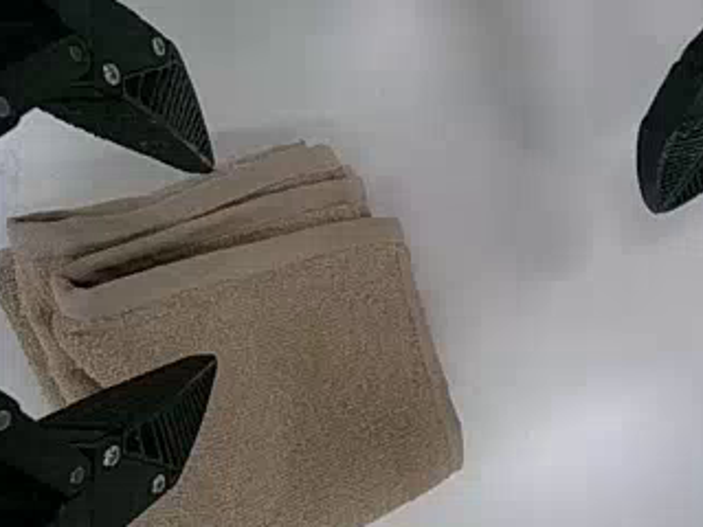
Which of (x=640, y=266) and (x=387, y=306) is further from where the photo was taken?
(x=640, y=266)

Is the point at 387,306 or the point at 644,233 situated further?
the point at 644,233

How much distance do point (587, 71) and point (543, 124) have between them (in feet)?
0.182

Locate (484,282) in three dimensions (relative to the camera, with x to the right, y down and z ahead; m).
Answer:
(0.091, 0.013, 0.319)

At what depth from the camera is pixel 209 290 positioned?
0.823 feet

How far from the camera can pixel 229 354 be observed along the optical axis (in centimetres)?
25.8

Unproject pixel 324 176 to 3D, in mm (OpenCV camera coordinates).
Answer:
(-15, -49, 273)

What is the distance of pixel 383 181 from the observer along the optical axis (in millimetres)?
297

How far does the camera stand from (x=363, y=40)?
0.290 m

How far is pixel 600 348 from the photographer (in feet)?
1.127

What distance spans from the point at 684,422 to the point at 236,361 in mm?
358

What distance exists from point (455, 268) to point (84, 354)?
21.3 cm

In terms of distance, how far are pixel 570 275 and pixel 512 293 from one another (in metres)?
0.049

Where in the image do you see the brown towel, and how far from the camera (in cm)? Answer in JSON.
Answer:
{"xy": [304, 352], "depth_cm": 27.3}

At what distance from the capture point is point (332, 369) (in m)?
0.279

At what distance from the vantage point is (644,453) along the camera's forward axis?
1.174 feet

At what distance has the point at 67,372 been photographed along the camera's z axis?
23.8cm
